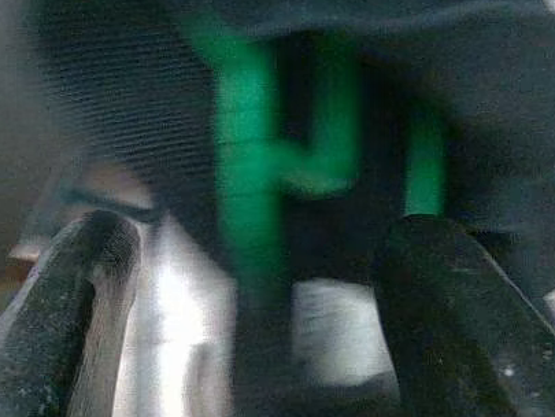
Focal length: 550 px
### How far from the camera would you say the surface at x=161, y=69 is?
8.9 centimeters

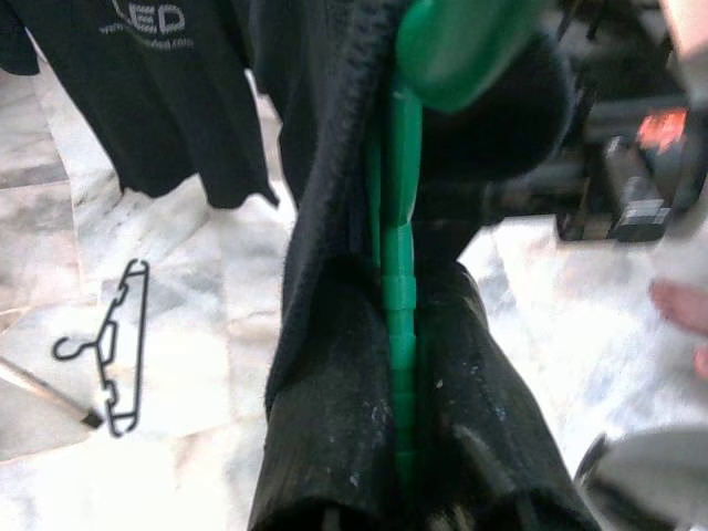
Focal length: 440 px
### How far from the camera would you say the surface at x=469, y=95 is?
6.8 centimeters

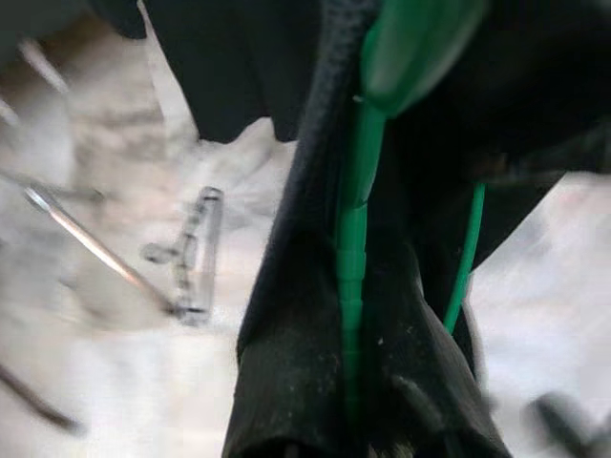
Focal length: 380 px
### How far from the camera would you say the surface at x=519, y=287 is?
79.4 centimeters

